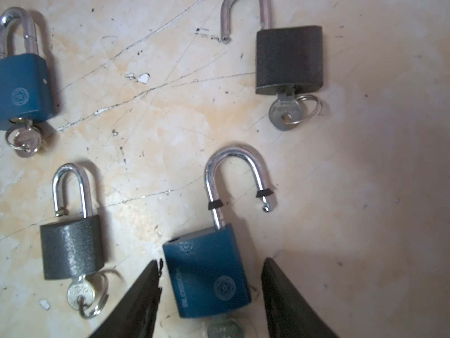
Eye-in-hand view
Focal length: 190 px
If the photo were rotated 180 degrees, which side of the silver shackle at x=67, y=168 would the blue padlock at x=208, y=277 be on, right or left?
Left
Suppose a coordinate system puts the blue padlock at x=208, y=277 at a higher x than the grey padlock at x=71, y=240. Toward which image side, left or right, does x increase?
Right
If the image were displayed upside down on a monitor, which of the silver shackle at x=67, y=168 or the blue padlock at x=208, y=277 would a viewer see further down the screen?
The silver shackle
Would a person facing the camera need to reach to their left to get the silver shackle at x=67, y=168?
No
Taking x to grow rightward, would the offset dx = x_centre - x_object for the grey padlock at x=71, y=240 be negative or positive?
Positive
